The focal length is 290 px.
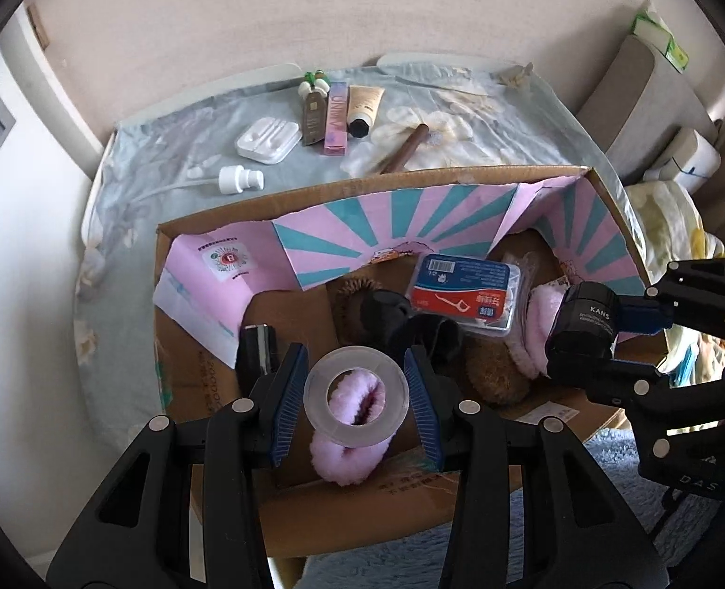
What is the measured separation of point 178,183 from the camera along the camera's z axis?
241 millimetres

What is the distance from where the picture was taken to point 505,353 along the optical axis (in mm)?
212

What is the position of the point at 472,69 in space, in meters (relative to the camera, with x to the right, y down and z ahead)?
(0.195, -0.394, 0.362)

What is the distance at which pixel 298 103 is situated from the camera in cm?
30.4

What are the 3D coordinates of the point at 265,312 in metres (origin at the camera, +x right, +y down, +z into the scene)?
(-0.076, 0.014, 0.219)

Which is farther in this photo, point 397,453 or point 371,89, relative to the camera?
point 371,89

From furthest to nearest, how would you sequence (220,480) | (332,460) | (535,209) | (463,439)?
1. (535,209)
2. (332,460)
3. (463,439)
4. (220,480)

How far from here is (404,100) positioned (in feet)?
1.05

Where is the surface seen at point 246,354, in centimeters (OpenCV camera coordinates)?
(-8.3, 4.3, 19.3)

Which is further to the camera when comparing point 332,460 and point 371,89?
point 371,89

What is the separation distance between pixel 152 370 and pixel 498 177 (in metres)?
0.31

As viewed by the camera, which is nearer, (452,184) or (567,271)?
(452,184)

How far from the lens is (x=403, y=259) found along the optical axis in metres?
0.25

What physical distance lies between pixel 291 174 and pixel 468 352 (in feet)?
0.76

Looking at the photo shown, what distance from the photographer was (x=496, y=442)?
62 millimetres

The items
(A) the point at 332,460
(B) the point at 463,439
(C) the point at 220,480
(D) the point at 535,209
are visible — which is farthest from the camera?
(D) the point at 535,209

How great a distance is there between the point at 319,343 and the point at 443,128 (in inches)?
11.91

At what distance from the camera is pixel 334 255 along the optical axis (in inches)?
8.04

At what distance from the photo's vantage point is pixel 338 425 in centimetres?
10.9

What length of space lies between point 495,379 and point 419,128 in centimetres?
28.8

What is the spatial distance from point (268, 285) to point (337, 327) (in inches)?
2.49

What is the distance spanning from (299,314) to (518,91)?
0.52 meters

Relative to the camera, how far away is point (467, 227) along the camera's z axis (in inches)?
8.53
